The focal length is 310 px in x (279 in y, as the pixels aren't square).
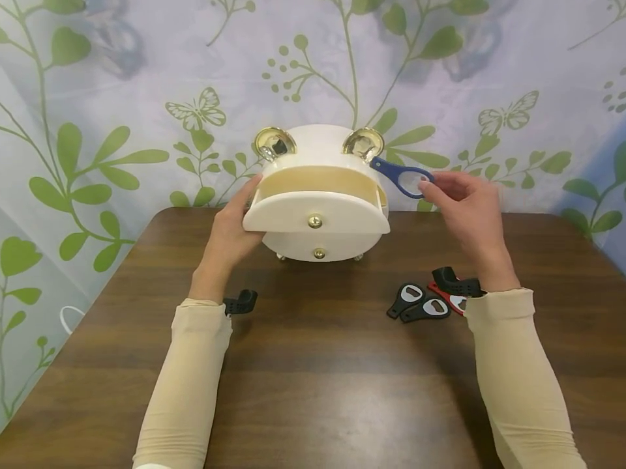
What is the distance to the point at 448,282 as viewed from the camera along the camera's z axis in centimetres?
38.1

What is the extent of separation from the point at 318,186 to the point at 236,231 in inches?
5.60

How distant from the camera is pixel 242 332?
50.5 centimetres

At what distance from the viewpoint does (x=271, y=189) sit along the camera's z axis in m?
0.475

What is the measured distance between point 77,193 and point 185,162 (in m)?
0.218

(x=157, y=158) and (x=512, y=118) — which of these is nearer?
(x=512, y=118)

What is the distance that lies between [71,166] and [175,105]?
22.3 centimetres

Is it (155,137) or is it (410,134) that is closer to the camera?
(410,134)

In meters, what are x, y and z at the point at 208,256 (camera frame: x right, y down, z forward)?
(-0.144, 0.034, 0.434)

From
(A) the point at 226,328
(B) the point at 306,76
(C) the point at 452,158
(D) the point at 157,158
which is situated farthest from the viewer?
(D) the point at 157,158

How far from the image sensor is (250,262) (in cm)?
62.3

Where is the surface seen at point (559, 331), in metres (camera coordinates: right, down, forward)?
(0.426, 0.185, 0.505)

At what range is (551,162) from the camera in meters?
0.632

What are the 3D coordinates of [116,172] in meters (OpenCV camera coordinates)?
(-0.399, -0.141, 0.648)

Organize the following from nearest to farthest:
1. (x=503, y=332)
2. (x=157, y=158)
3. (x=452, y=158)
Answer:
(x=503, y=332) → (x=452, y=158) → (x=157, y=158)

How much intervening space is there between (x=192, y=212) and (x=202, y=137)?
0.219 m

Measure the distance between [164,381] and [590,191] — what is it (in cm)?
90.8

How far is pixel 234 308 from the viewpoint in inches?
17.27

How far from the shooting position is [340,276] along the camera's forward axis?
607mm

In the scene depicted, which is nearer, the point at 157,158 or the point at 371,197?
the point at 371,197

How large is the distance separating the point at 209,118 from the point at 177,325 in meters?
0.456

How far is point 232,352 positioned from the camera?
18.85 inches

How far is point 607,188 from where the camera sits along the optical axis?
646mm
